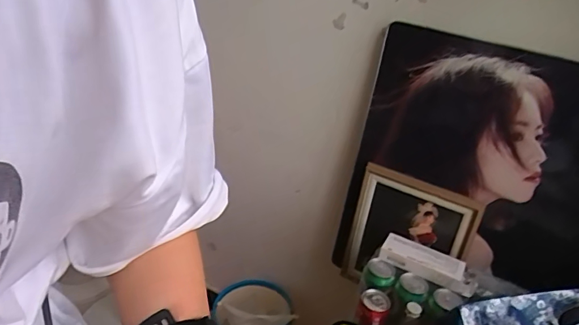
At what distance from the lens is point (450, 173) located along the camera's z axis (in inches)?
38.33

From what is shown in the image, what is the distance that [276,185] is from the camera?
4.562 ft

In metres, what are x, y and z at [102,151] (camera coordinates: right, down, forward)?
(-0.101, -0.006, 0.235)

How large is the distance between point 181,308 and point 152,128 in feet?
0.495

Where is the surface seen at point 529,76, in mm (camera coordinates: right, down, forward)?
(453, -162, 823)

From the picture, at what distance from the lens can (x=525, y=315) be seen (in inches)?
28.88

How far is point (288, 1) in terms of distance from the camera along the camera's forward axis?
105.0 centimetres

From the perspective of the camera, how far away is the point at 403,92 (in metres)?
0.927

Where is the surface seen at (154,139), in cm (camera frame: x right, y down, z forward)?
(-8.2, -1.4, 26.3)

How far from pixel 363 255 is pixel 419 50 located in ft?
1.589

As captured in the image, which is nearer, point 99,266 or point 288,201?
point 99,266

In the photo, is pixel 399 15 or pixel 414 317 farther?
pixel 399 15

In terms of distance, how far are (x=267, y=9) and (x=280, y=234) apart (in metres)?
0.664

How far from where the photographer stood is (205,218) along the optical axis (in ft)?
1.226

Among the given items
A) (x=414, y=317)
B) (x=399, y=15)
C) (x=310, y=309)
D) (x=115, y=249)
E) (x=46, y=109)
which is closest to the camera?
(x=46, y=109)

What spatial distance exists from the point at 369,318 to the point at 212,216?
0.542 meters

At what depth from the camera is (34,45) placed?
0.627 ft

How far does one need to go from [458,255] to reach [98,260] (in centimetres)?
76.6

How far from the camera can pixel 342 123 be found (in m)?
1.117

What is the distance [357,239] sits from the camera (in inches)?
41.51

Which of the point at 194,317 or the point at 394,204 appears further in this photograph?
the point at 394,204

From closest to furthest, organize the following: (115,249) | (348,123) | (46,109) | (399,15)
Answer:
(46,109), (115,249), (399,15), (348,123)

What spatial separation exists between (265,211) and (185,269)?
3.509 ft
